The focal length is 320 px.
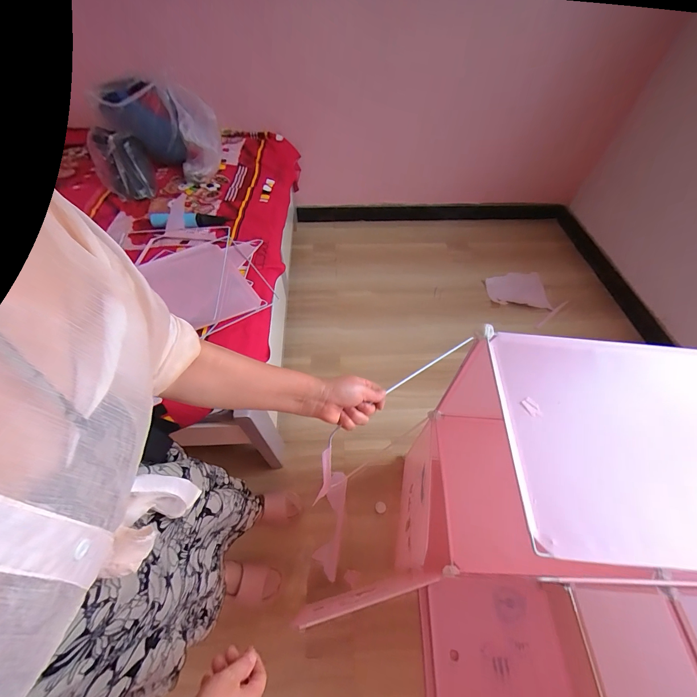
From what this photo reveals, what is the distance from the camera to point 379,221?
2127 millimetres

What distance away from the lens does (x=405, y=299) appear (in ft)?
5.560

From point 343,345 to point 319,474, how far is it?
608 mm

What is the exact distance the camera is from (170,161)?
1.432 metres

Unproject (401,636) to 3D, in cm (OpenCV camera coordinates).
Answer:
(15.6, 85.4, 94.3)

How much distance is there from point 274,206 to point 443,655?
173.6 cm

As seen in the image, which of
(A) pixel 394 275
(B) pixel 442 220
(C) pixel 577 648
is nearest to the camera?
(C) pixel 577 648

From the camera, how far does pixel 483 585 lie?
976 millimetres

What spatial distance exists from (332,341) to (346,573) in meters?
0.924

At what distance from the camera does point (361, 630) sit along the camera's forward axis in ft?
3.116

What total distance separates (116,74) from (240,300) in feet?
3.370

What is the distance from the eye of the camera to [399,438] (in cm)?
124.2

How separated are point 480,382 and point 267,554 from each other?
33.72 inches

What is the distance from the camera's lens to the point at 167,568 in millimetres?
401

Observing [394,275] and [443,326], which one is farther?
[394,275]

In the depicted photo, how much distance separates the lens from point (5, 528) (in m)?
0.156

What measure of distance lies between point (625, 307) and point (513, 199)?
33.33 inches

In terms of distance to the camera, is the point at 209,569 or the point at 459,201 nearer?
the point at 209,569

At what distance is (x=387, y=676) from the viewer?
2.929 ft

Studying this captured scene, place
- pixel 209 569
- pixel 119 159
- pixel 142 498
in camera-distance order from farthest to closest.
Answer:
pixel 119 159 → pixel 209 569 → pixel 142 498

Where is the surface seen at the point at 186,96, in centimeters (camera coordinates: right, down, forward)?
(-66.7, -103.7, 130.7)

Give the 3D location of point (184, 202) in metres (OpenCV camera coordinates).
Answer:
(-0.680, -0.607, 1.320)
